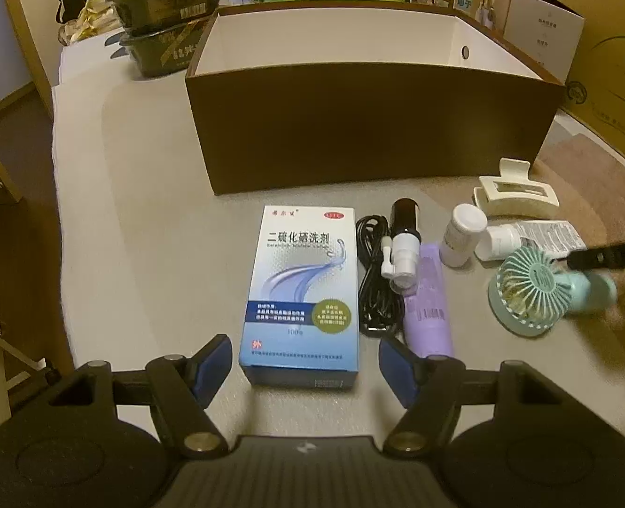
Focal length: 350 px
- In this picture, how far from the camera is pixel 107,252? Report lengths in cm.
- About 27.5 cm
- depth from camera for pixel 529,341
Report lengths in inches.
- About 8.7 in
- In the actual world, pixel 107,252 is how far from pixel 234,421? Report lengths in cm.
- About 18.8 cm
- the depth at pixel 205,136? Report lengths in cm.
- About 25.7 cm
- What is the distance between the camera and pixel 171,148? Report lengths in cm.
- About 36.0 cm
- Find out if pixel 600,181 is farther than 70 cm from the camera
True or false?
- False
